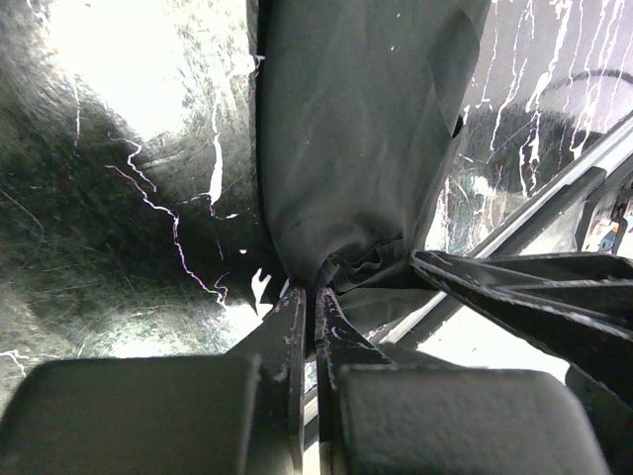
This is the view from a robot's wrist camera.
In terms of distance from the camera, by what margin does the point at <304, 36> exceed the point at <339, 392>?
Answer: 2.4 inches
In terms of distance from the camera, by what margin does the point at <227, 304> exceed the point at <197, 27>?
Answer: 1.7 inches
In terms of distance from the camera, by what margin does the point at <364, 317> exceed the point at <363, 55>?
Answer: 1.8 inches
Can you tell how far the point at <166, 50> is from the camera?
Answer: 3.5 inches
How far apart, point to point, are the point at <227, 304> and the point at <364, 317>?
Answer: 2.4 inches
